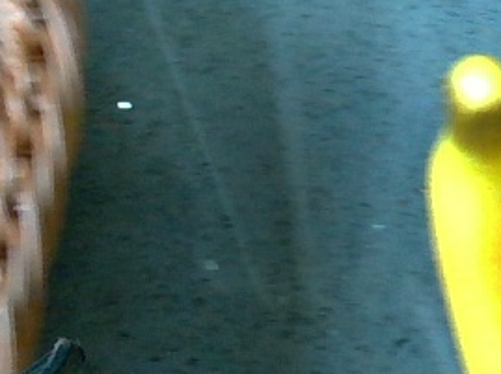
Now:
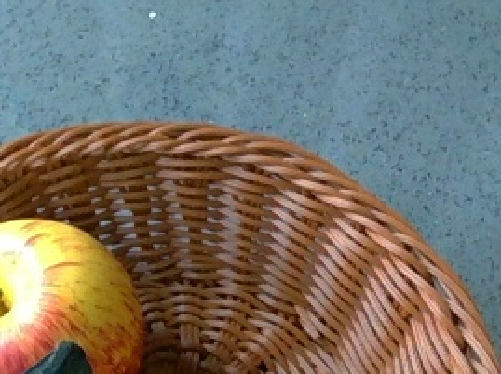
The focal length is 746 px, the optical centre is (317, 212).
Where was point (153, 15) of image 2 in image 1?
out of view
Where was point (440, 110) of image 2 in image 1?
out of view
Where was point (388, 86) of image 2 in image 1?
out of view
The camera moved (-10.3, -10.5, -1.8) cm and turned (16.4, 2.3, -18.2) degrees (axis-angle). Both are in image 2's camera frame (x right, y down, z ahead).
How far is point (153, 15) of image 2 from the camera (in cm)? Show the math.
In image 1: out of view, so can't triangulate
Depth by eye ≈ 43.3 cm
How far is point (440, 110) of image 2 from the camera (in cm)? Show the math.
In image 1: out of view, so can't triangulate
Depth by eye ≈ 41.3 cm
